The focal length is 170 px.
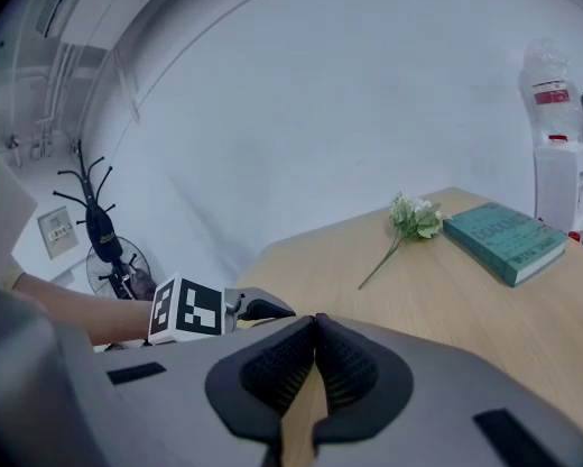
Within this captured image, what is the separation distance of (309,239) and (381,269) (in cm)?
46.8

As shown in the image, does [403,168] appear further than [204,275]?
No

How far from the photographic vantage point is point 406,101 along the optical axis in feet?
1.82

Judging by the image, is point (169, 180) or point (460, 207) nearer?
point (460, 207)

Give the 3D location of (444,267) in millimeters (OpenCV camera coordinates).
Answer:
(321, 75, 274)

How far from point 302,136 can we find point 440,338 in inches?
35.31

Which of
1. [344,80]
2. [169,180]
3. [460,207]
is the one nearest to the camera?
[460,207]

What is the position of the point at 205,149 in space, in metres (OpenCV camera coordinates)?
(-0.553, -0.523, 0.968)

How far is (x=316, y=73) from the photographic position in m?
0.63

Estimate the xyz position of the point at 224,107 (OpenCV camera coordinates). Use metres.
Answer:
(-0.401, -0.722, 0.825)

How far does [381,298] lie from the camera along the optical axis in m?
0.30

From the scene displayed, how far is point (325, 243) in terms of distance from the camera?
698 millimetres

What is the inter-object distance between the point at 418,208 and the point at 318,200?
1.839 feet

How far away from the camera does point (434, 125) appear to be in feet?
1.80

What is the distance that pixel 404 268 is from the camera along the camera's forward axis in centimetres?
34.3

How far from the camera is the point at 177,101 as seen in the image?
0.89m

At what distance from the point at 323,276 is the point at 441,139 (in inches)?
33.06

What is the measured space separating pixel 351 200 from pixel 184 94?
50.48 inches

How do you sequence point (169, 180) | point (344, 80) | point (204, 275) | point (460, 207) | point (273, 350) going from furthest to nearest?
point (204, 275)
point (169, 180)
point (344, 80)
point (460, 207)
point (273, 350)

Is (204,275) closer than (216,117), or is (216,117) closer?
(216,117)

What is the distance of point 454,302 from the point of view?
20.0 cm

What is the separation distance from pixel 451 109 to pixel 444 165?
0.29 m

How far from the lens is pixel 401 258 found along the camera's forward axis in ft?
1.24
